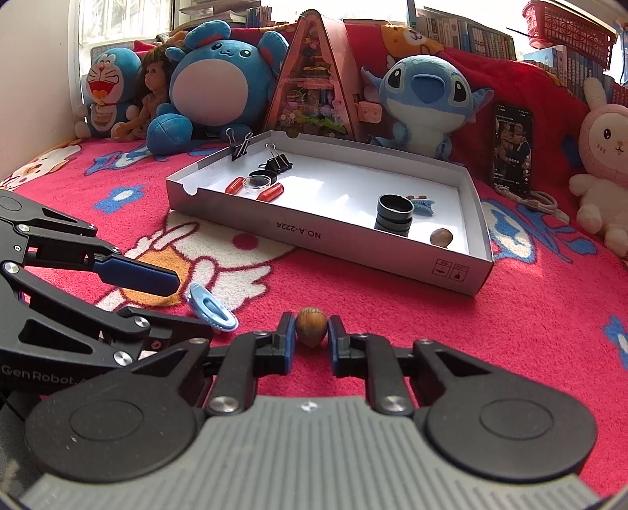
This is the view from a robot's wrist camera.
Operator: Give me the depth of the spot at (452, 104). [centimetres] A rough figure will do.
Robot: 35 cm
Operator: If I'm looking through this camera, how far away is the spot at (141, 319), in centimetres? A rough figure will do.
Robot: 11 cm
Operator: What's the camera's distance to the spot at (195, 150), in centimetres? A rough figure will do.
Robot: 45 cm
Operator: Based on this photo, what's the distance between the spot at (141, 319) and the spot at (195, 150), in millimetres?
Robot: 419 mm
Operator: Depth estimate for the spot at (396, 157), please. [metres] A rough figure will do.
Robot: 0.38 m
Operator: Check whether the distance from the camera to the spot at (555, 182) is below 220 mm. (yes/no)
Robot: no
